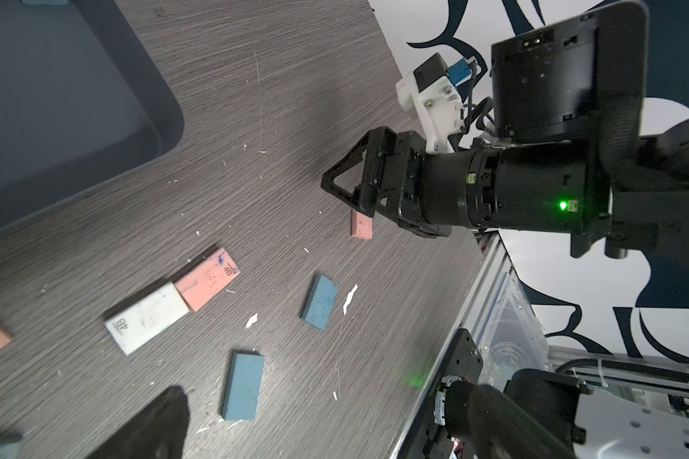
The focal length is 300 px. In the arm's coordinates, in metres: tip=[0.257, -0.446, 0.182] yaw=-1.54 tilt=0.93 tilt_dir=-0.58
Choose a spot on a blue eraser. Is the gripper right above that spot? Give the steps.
Blue eraser: at (246, 363)
Going straight down, the gripper lands at: (190, 355)
Offset right in the image ≈ 0.042 m
Offset up in the image ≈ -0.008 m
Image right, in the arm's axes = (cos(yaw), sin(yaw)) = (cos(-1.54), sin(-1.54)) = (0.031, -1.000)
Image up, in the arm's axes = (-sin(yaw), cos(yaw)) = (1.000, 0.031)
Move = offset right × image right + offset up × image up = 0.042 × (0.031, -1.000) + (-0.008) × (1.000, 0.031) = (-0.007, -0.042) m
Goal = tip + move = (0.257, -0.446) + (-0.007, -0.042) = (0.250, -0.488) m
Length of the move = √((-0.007)² + (-0.042)²) = 0.043 m
Lined up (within 0.02 m)? 0.043 ≥ 0.02, so no
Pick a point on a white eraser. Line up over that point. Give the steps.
White eraser: at (132, 327)
Going straight down, the gripper lands at: (190, 355)
Offset right in the image ≈ -0.040 m
Offset up in the image ≈ 0.019 m
Image right, in the arm's axes = (cos(yaw), sin(yaw)) = (cos(-1.54), sin(-1.54)) = (0.031, -1.000)
Image up, in the arm's axes = (-sin(yaw), cos(yaw)) = (1.000, 0.031)
Move = offset right × image right + offset up × image up = -0.040 × (0.031, -1.000) + 0.019 × (1.000, 0.031) = (0.018, 0.041) m
Goal = tip + move = (0.257, -0.446) + (0.018, 0.041) = (0.275, -0.405) m
Length of the move = √(0.018² + 0.041²) = 0.045 m
Lined up to begin with (within 0.02 m)? 0.045 ≥ 0.02, so no
